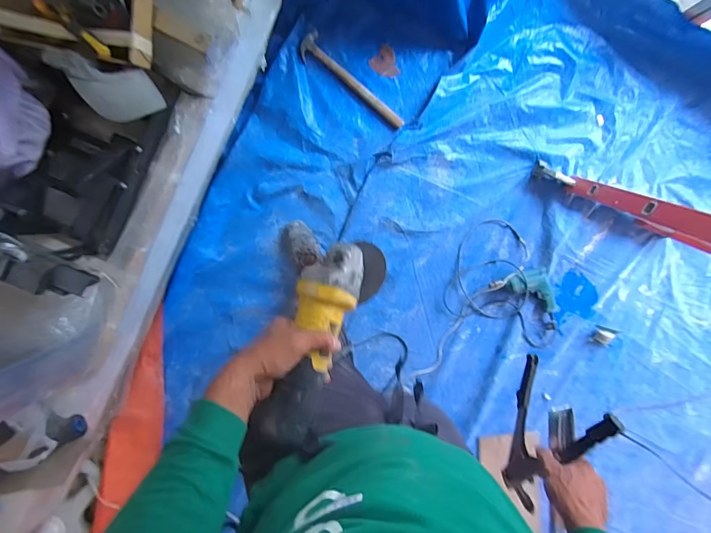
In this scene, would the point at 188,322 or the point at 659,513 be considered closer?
the point at 188,322

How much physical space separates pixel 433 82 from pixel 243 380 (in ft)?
4.264

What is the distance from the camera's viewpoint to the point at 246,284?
1.378m

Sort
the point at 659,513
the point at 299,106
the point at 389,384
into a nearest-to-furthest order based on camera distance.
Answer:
the point at 299,106, the point at 389,384, the point at 659,513

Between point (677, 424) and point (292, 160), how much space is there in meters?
1.866

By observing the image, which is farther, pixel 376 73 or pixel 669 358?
pixel 669 358

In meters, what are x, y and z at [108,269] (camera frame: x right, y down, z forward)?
(-0.575, 0.007, 0.896)

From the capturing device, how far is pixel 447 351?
1457 mm

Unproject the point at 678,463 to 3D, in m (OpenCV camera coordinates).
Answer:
(1.341, 0.817, 1.593)

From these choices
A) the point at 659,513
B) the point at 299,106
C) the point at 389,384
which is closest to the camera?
the point at 299,106

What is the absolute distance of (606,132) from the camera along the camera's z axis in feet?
4.748

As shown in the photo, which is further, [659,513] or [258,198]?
[659,513]

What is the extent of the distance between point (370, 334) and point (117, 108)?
100.8cm

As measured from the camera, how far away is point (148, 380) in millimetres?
1345

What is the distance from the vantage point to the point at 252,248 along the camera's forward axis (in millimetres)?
1371

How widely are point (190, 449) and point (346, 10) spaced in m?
1.418

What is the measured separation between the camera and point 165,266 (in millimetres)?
1192

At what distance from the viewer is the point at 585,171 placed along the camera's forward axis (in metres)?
1.450

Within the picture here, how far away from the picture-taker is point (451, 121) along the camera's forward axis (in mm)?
1369

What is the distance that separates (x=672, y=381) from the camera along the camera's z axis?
1.547m

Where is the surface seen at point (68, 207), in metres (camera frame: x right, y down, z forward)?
(-0.706, -0.145, 0.945)

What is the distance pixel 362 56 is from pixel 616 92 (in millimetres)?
949

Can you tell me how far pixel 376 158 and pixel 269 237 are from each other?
1.550 ft
